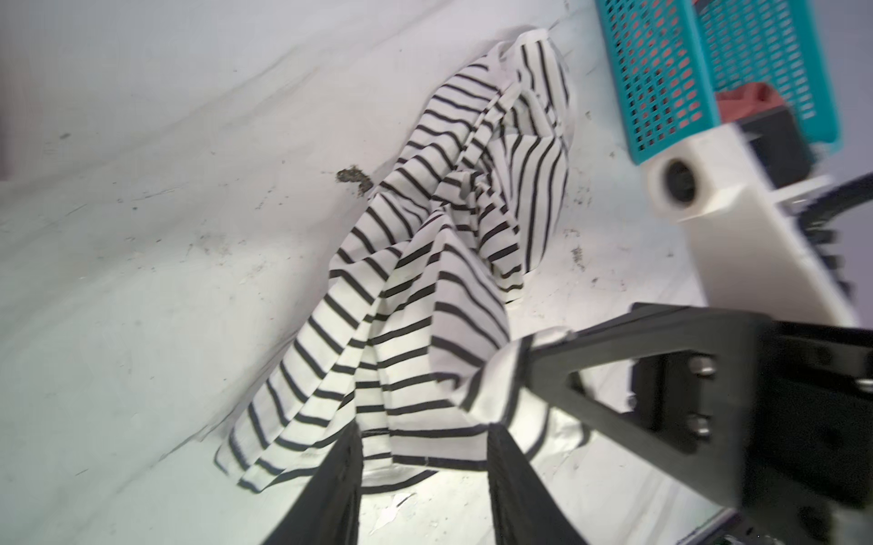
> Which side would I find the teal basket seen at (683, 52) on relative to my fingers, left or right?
Aligning the TCP with the teal basket seen at (683, 52) requires a shift to the right.
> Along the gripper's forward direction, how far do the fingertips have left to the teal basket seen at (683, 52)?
The forward offset of the teal basket seen at (683, 52) from the gripper's fingertips along the approach axis is 12.1 inches.
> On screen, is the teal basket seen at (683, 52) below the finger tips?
No.
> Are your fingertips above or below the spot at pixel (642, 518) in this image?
The fingertips appear above the spot at pixel (642, 518) in the image.
